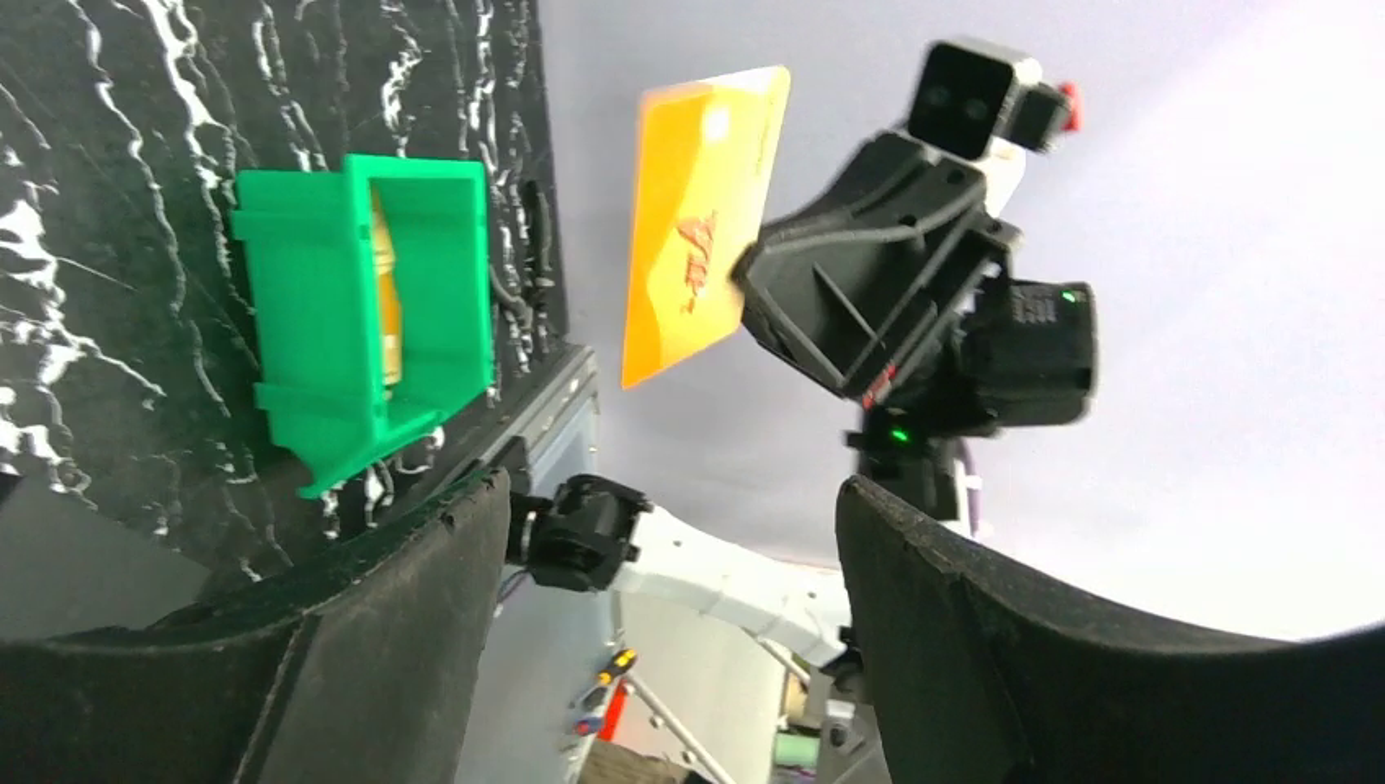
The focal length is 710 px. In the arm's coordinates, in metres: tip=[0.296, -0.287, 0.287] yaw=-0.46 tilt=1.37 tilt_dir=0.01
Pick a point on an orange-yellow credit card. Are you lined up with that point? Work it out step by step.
Orange-yellow credit card: pixel (703, 221)
Spot straight below the gripper: left of the picture
Offset right in the picture ≈ 0.069 m
Offset up in the picture ≈ 0.042 m
Picture right, in the arm's axes = (cos(yaw), sin(yaw)) = (cos(-0.46), sin(-0.46)) = (0.896, -0.444)
Picture up, in the arm's axes = (-sin(yaw), cos(yaw)) = (0.444, 0.896)
Move = offset right × picture right + offset up × picture up = 0.069 × (0.896, -0.444) + 0.042 × (0.444, 0.896) = (0.080, 0.007) m
Target = tip + move = (0.296, -0.287) + (0.080, 0.007) = (0.376, -0.280) m
Length of the move = √(0.080² + 0.007²) = 0.080 m
Lined up (within 0.02 m)? 0.080 ≥ 0.02, so no
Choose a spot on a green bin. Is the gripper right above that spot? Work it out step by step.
Green bin: pixel (327, 327)
Spot straight below the gripper: left of the picture
Offset right in the picture ≈ 0.164 m
Offset up in the picture ≈ -0.035 m
Picture right, in the arm's axes = (cos(yaw), sin(yaw)) = (cos(-0.46), sin(-0.46)) = (0.896, -0.444)
Picture up, in the arm's axes = (-sin(yaw), cos(yaw)) = (0.444, 0.896)
Move = offset right × picture right + offset up × picture up = 0.164 × (0.896, -0.444) + (-0.035) × (0.444, 0.896) = (0.131, -0.104) m
Target = tip + move = (0.296, -0.287) + (0.131, -0.104) = (0.427, -0.391) m
Length of the move = √(0.131² + (-0.104)²) = 0.167 m
Lined up (within 0.02 m)? 0.167 ≥ 0.02, so no
